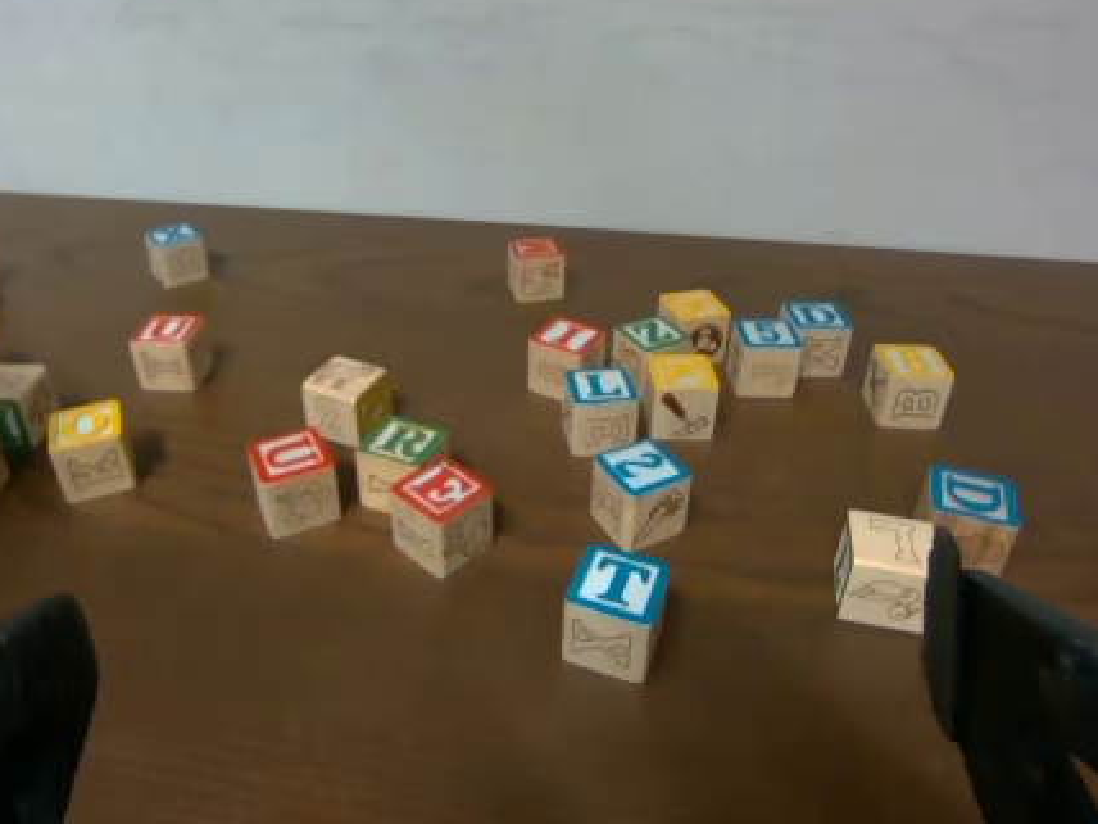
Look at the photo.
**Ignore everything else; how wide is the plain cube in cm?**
3.1 cm

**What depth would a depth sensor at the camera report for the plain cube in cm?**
29.1 cm

